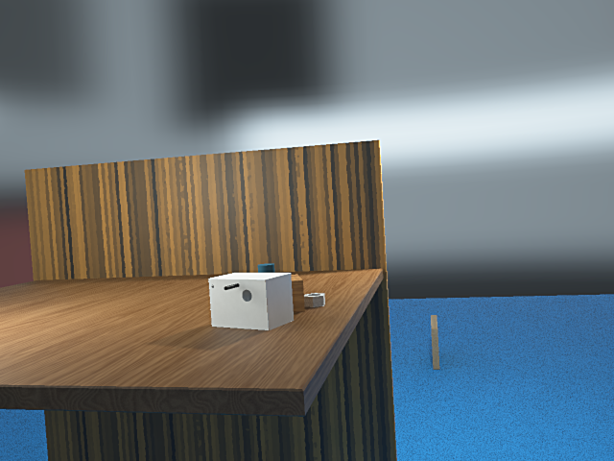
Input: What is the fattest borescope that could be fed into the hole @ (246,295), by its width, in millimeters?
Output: About 19 mm
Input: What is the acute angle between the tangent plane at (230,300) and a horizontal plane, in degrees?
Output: About 90°
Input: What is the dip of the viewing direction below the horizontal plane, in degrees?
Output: About 2°
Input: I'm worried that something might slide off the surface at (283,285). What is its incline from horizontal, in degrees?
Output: About 90°
